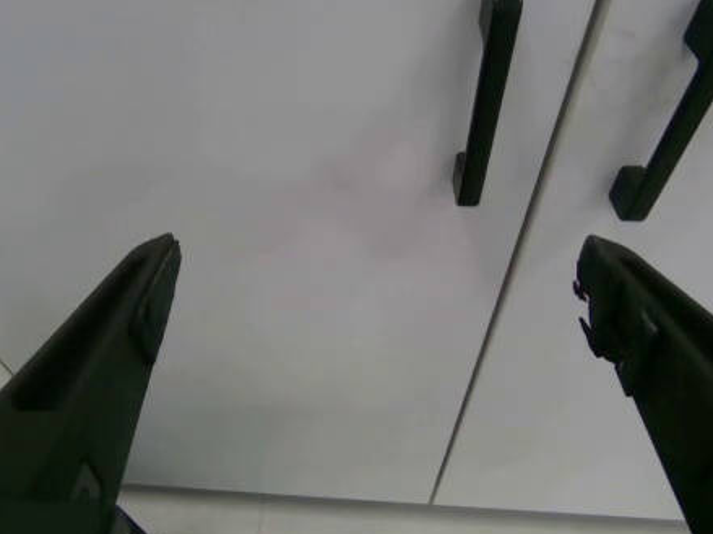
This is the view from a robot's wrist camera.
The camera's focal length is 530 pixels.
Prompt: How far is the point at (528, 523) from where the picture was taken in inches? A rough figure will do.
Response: Approximately 24 inches.

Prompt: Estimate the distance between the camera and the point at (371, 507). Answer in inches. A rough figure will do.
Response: Approximately 24 inches.

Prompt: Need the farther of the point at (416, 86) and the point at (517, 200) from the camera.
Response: The point at (517, 200).

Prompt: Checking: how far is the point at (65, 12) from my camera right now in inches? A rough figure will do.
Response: Approximately 9 inches.

